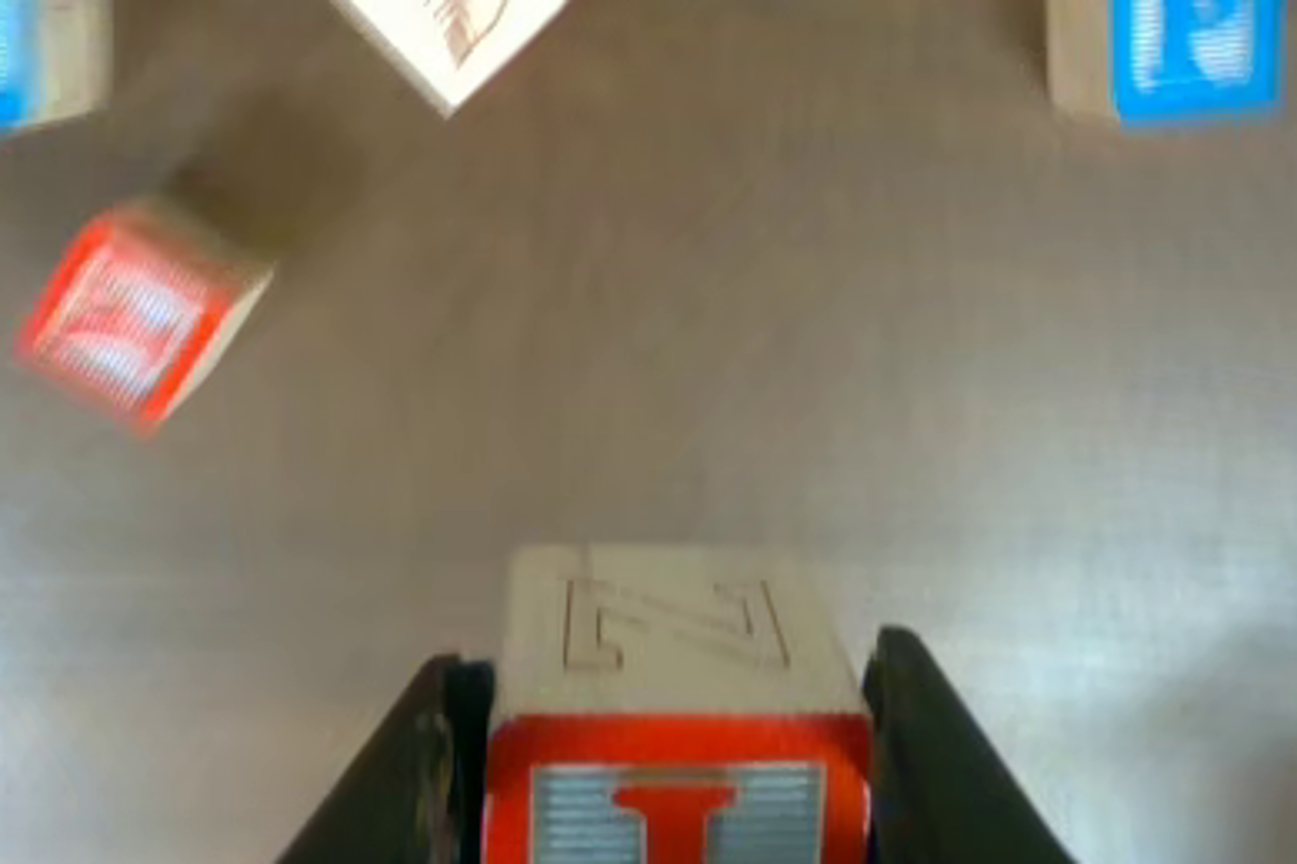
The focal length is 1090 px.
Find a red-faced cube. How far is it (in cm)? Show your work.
Pixel: (681, 715)
Opposite edges: (491, 737), (868, 737)
Apparent span = 868 - 491 = 377 px
Physical span: about 2.8 cm
Depth = focal length * physical span / apparent span = 1090 * 2.8 / 377 = 8.1 cm
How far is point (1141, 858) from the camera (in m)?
0.286
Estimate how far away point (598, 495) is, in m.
0.250
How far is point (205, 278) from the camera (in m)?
0.208
